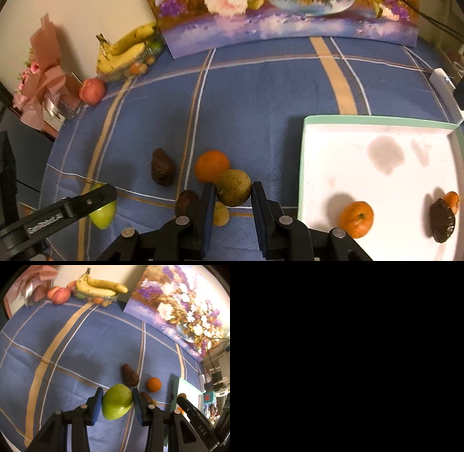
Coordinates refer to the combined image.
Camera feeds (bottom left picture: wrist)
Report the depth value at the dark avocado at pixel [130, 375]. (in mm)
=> 187
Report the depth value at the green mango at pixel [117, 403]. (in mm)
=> 93
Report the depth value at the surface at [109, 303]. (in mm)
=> 286
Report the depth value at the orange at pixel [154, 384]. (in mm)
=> 197
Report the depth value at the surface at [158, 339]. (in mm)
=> 310
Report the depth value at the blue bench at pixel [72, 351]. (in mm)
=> 187
